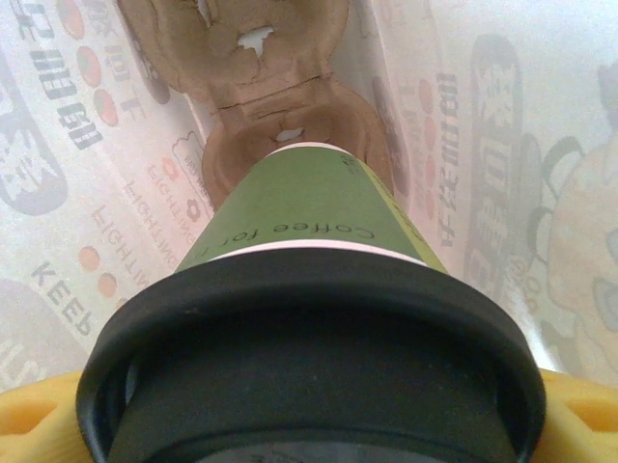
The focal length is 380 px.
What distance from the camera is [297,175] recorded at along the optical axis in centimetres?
10.6

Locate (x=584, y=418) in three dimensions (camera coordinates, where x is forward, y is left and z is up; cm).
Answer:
(6.4, -4.7, -3.1)

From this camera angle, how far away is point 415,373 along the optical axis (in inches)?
2.14

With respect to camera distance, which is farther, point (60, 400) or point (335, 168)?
point (335, 168)

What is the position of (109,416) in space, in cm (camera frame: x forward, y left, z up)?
(6.4, 3.4, -3.1)

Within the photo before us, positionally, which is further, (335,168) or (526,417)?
(335,168)

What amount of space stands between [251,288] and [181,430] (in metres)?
0.02

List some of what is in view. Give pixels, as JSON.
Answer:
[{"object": "brown pulp cup tray", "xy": [251, 77]}, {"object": "paper bag", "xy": [59, 193]}]

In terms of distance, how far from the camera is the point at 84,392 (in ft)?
0.20

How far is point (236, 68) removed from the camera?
186 millimetres

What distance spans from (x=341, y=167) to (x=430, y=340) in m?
0.07

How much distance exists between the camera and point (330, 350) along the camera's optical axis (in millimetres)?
54

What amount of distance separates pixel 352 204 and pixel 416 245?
1.7 centimetres

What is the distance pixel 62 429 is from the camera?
6.0cm

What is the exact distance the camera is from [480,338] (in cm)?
5.7

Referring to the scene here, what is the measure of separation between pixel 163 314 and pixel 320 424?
2.7cm

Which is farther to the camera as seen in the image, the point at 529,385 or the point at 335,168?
the point at 335,168

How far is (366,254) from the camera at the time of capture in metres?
0.06
